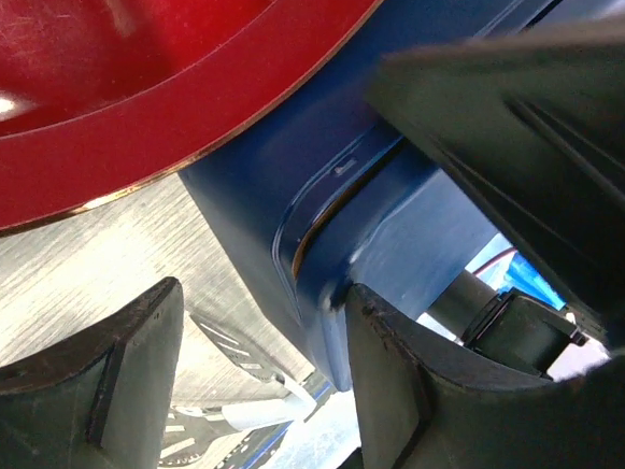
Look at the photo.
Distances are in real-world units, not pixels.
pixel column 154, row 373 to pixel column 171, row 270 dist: 9.0 centimetres
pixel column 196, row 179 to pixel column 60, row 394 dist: 10.1 centimetres
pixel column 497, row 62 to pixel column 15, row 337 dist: 16.6 centimetres
